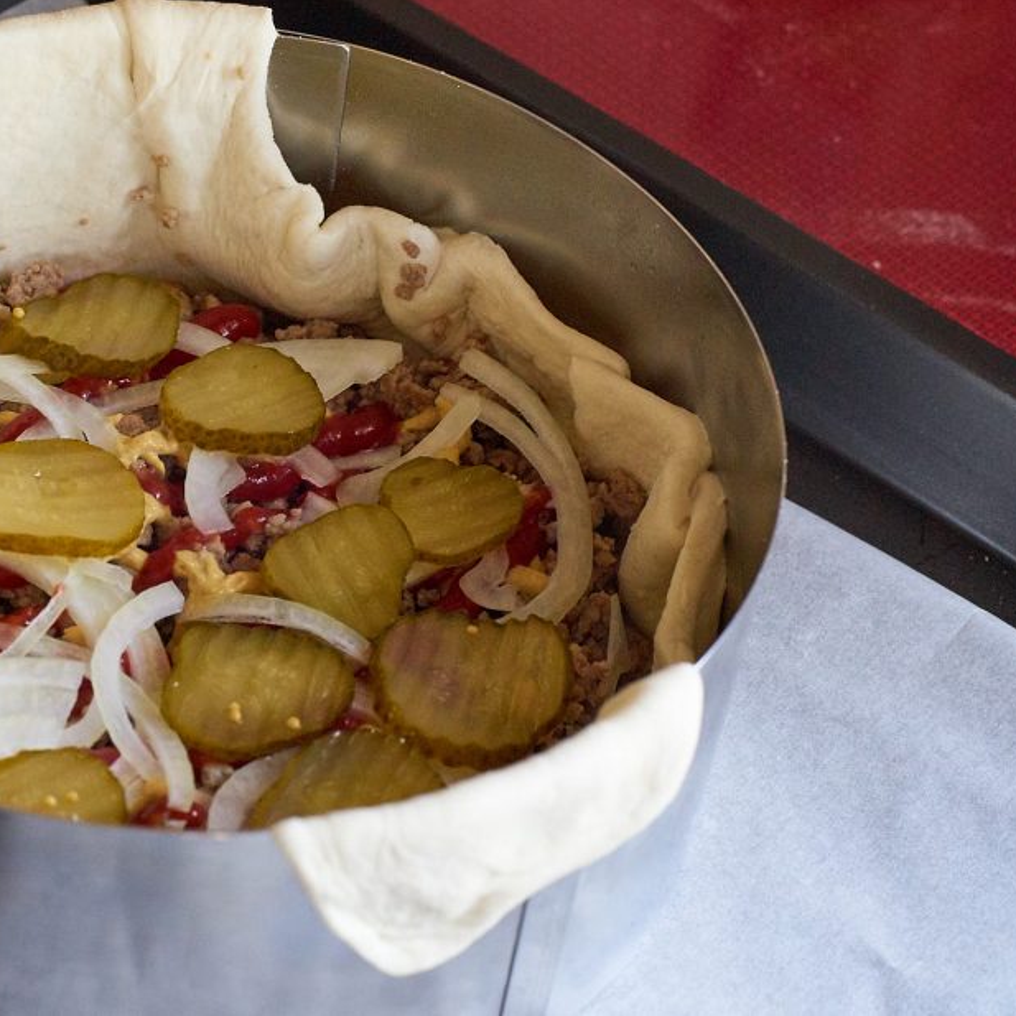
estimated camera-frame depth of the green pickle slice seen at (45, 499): 62.4 cm
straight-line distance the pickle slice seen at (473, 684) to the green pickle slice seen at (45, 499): 9.7 cm
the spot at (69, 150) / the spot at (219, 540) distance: 10.1 cm
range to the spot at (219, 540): 63.5 cm
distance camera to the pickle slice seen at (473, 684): 59.8 cm
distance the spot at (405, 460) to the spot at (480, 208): 5.9 cm
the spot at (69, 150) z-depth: 67.5 cm
